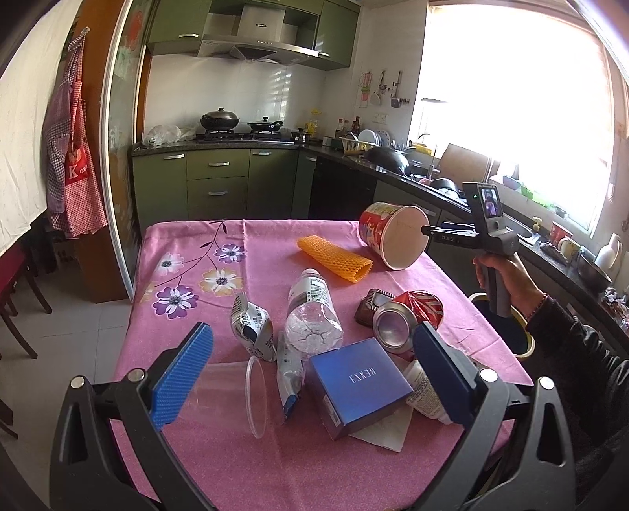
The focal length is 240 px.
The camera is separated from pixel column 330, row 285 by 406 millimetres.
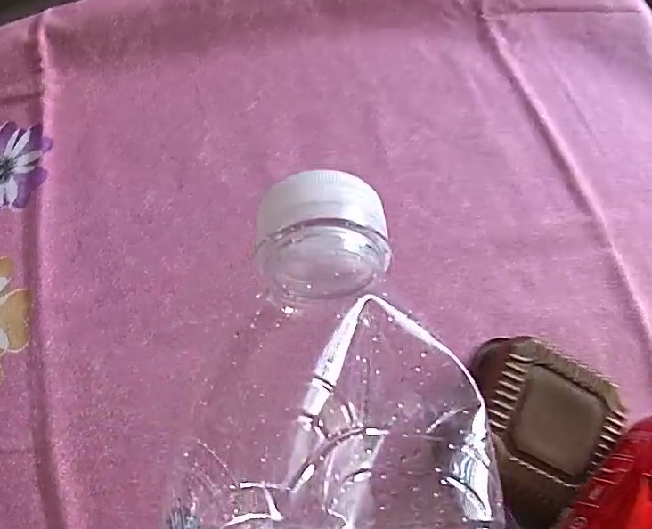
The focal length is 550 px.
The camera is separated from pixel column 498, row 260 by 242 millimetres.
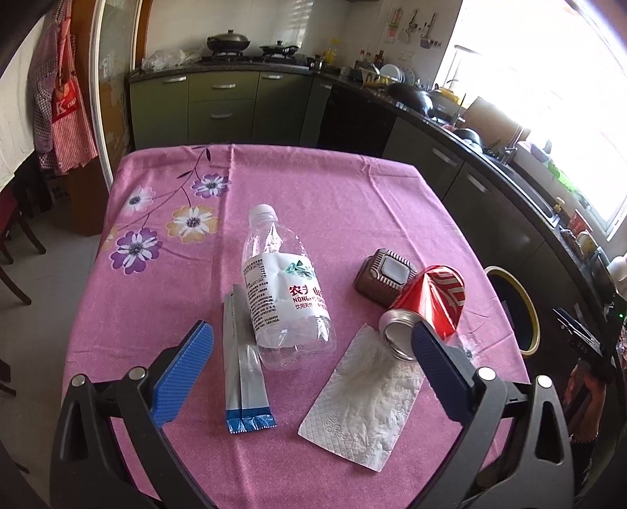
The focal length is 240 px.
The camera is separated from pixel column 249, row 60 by 1241 millimetres.
